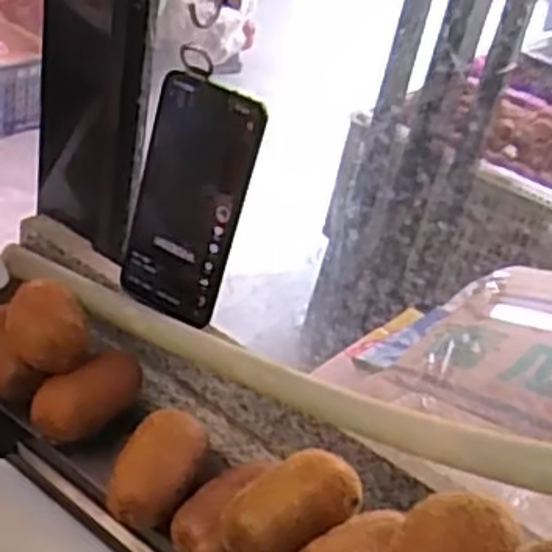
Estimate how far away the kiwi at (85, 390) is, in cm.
60.2
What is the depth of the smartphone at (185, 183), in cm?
60.7
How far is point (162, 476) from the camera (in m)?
0.538
